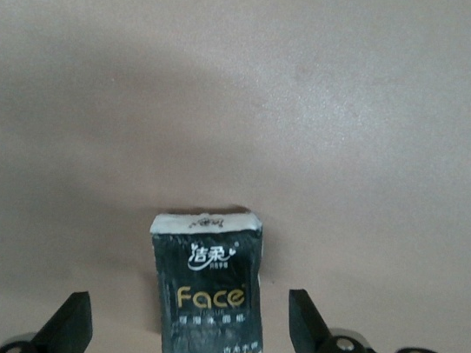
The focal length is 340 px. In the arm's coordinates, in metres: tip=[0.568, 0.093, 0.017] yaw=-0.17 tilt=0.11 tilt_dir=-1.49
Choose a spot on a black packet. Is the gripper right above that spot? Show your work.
Black packet: pixel (208, 296)
Where the gripper would land: (190, 296)
Error right in the picture ≈ 0.009 m
Error up in the picture ≈ 0.006 m
Picture right, in the arm's axes = (cos(yaw), sin(yaw)) = (cos(-0.17), sin(-0.17)) = (0.986, -0.169)
Picture up, in the arm's axes = (-sin(yaw), cos(yaw)) = (0.169, 0.986)
Move = error right · picture right + error up · picture up = 0.009 · (0.986, -0.169) + 0.006 · (0.169, 0.986) = (0.010, 0.004) m
Target = tip + move = (0.568, 0.093) + (0.010, 0.004) = (0.578, 0.097) m
Distance to move = √(0.010² + 0.004²) = 0.011 m
Lined up (within 0.02 m)? 0.011 < 0.02, so yes
